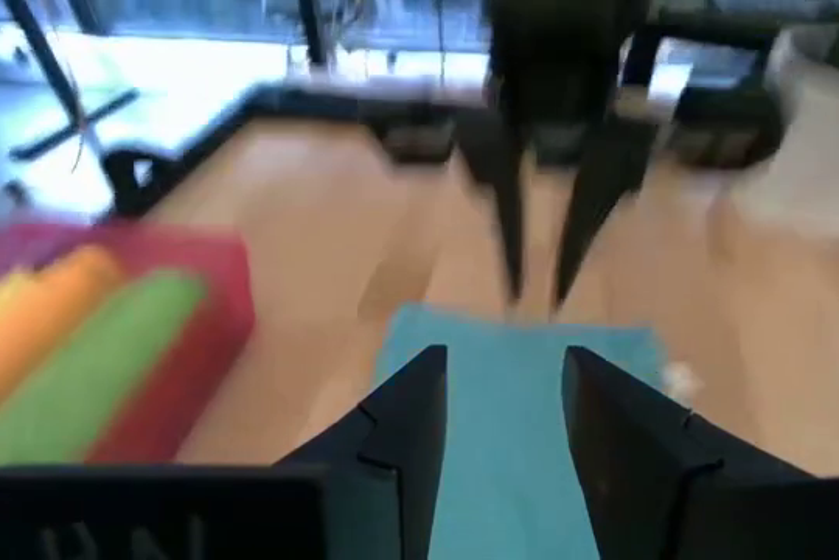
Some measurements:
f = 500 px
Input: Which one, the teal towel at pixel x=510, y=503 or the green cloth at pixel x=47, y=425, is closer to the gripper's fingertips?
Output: The teal towel.
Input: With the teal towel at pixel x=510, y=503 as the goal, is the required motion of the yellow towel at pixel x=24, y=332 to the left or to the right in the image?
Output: Right.
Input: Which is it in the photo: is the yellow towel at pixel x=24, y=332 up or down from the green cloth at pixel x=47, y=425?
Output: Up.
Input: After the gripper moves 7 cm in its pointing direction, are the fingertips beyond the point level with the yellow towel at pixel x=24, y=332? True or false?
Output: False.
